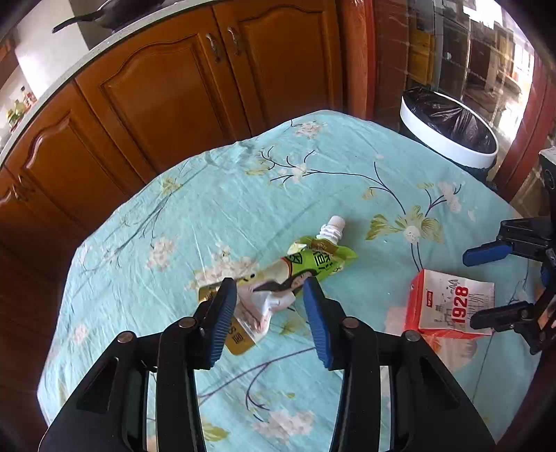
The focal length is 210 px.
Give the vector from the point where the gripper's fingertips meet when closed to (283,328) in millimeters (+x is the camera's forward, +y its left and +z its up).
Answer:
(31, -13, -46)

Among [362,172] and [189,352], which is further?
[362,172]

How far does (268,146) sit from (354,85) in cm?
77.3

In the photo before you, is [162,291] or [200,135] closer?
[162,291]

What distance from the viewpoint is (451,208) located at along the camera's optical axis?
179 mm

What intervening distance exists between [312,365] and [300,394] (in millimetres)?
27

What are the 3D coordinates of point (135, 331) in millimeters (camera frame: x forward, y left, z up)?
(179, 142, -110)

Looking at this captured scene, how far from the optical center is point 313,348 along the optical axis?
0.483 feet

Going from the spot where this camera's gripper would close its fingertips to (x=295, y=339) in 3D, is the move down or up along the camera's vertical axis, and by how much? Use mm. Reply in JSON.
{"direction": "down", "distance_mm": 54}

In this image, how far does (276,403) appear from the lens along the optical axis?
0.127 meters

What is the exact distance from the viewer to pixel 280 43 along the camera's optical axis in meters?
0.528

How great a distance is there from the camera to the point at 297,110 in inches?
30.49

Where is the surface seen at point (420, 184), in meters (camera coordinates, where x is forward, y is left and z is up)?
(0.206, -0.183, 0.053)

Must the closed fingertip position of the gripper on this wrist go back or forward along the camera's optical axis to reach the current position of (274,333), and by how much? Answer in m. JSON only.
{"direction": "forward", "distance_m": 0.030}

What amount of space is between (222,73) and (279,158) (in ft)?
1.697

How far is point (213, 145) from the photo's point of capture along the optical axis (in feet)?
2.444

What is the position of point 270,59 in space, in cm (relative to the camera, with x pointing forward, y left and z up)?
(56.6, -1.2, 57.7)

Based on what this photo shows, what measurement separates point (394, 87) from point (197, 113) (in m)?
0.716

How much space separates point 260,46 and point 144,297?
0.751 m

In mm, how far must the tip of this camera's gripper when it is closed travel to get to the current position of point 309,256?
37

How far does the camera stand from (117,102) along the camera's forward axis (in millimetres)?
454

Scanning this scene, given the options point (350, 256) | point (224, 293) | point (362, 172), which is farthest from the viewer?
point (362, 172)

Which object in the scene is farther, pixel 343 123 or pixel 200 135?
pixel 200 135

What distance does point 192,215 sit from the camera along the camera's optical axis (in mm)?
248

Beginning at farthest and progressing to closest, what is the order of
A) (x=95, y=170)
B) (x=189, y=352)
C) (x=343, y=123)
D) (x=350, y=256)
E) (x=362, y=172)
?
1. (x=95, y=170)
2. (x=343, y=123)
3. (x=362, y=172)
4. (x=350, y=256)
5. (x=189, y=352)

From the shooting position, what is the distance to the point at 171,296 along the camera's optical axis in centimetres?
19.5

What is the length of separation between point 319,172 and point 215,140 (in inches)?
24.10
